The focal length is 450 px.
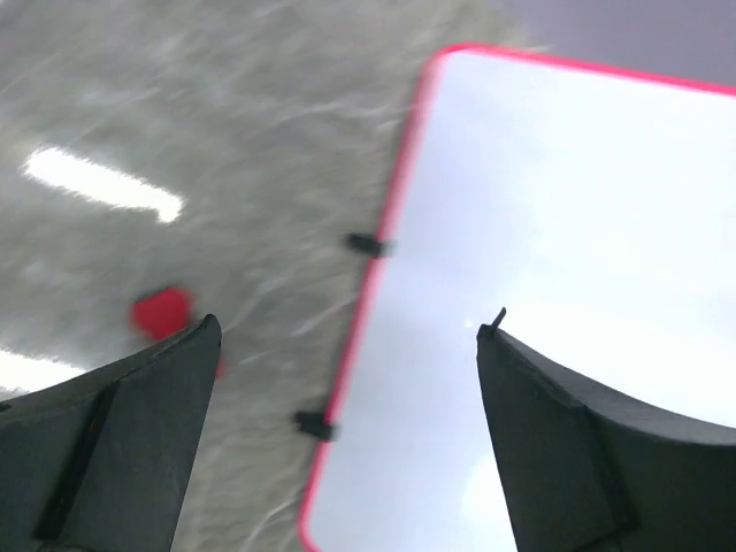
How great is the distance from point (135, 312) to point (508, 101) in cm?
31.9

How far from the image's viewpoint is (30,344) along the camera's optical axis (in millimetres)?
277

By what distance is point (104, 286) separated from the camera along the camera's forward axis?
29.1cm

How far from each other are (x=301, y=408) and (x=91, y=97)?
26.4 centimetres

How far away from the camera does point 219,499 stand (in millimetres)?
343

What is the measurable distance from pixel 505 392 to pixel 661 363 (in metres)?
0.258

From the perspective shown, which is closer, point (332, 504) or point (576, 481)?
point (576, 481)

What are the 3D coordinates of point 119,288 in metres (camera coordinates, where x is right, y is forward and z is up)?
(-0.163, 0.295, -0.006)

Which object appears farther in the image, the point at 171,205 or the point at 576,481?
the point at 171,205

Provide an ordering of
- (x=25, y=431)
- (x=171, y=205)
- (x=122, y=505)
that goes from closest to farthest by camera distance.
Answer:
(x=25, y=431)
(x=122, y=505)
(x=171, y=205)

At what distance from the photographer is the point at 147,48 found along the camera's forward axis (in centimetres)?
28.6

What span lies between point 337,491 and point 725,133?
39.7cm

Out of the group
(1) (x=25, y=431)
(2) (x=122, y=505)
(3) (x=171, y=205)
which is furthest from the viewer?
(3) (x=171, y=205)

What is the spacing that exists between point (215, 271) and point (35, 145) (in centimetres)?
13.0

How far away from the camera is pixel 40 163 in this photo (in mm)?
268

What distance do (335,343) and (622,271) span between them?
8.86 inches

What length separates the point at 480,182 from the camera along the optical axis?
0.351 meters

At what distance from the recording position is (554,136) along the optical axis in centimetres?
35.0

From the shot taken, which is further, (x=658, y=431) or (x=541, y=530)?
(x=541, y=530)

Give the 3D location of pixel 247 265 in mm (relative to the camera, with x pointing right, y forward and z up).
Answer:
(-87, 332, 10)

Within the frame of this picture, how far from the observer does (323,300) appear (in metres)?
0.363

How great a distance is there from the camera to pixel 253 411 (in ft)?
1.139

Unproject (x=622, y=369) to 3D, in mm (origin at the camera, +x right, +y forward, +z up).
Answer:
(180, 314, -64)
